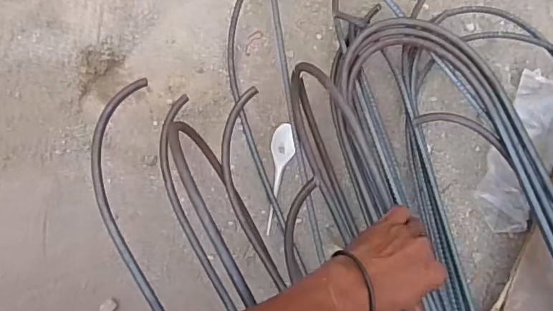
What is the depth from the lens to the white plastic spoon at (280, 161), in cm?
65.8
